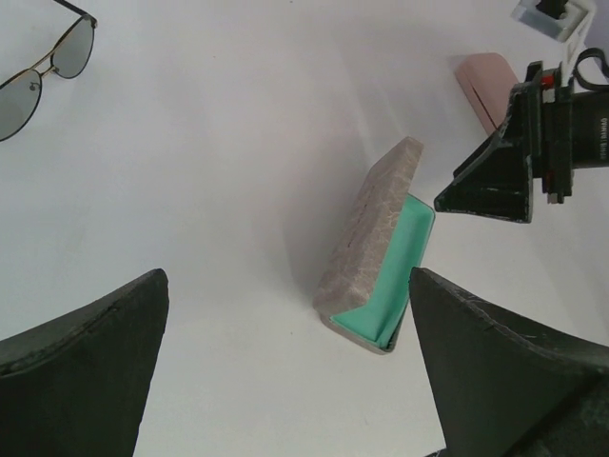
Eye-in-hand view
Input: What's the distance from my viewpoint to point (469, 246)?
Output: It's roughly 43.5 cm from the lens.
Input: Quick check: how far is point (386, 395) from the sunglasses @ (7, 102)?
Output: Straight line: 36.7 cm.
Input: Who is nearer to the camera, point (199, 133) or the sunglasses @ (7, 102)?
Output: The sunglasses @ (7, 102) is the nearer one.
